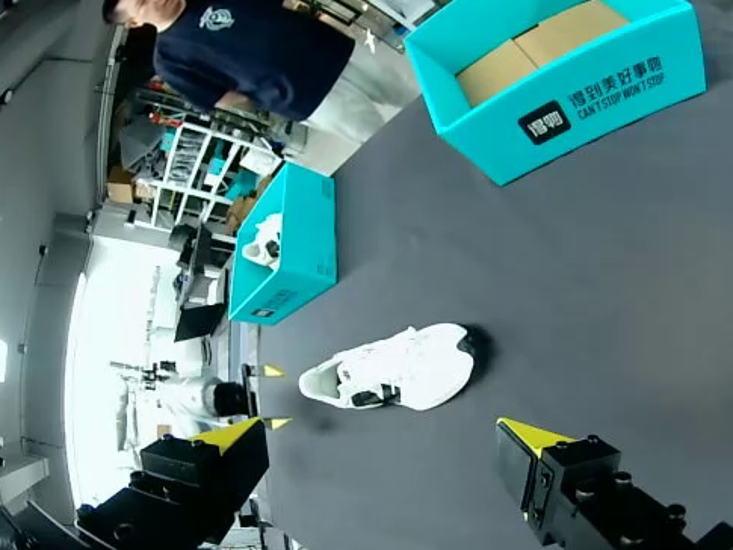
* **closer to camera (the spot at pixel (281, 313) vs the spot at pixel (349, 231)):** The spot at pixel (349, 231).
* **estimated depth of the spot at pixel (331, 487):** 22.1 inches.
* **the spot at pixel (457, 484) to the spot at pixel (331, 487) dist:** 13.1 inches.
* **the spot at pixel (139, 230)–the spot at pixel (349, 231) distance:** 199.5 inches.
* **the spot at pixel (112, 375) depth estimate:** 49.7 inches.
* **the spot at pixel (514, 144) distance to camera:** 13.2 inches.
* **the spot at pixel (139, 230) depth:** 163.7 inches.
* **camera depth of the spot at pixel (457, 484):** 13.9 inches.
